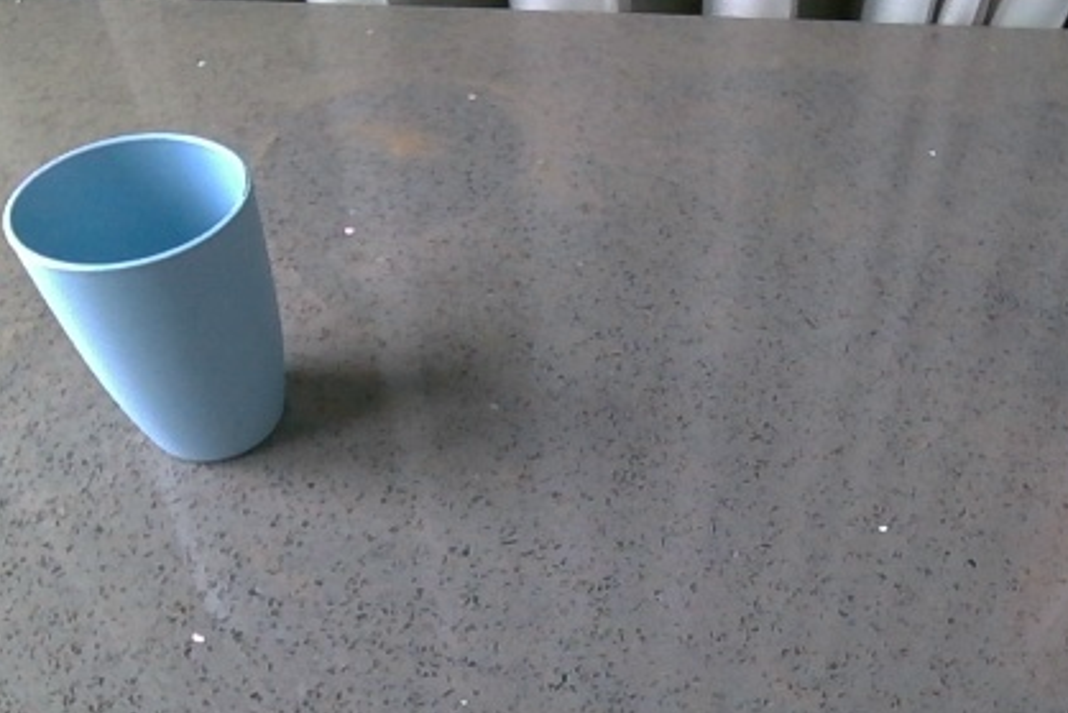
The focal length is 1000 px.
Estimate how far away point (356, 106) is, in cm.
57.5
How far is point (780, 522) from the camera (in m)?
0.386
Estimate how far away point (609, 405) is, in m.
0.427
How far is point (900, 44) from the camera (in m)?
0.628
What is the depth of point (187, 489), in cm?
39.0
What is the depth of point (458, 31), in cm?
62.6
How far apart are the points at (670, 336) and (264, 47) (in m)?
0.359
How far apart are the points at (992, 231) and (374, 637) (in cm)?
36.8
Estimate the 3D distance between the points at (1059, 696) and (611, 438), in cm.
19.1
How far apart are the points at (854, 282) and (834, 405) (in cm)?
8.9
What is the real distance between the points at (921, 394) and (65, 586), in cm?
34.9
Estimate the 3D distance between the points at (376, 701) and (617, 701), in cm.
8.0
